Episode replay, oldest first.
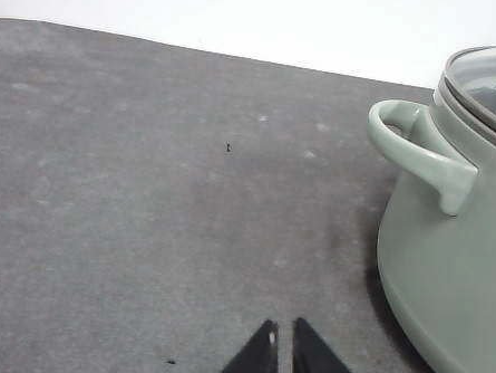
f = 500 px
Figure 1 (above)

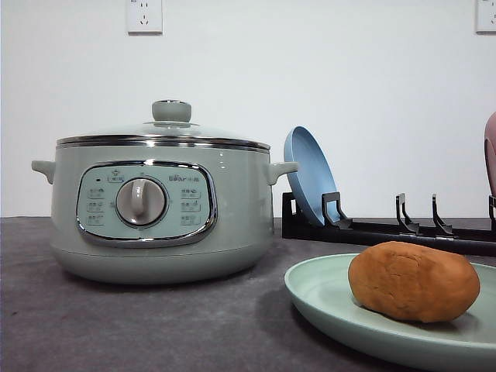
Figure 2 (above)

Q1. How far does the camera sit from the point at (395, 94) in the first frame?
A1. 27.1 inches

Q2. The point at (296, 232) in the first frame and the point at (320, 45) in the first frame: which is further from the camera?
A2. the point at (320, 45) in the first frame

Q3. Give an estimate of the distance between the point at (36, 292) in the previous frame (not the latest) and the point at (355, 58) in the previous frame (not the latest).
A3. 22.1 inches

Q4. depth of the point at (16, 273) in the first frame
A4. 11.7 inches

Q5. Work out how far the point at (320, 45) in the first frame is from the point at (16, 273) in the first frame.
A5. 21.0 inches

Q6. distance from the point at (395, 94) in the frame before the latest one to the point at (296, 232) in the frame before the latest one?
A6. 15.5 inches

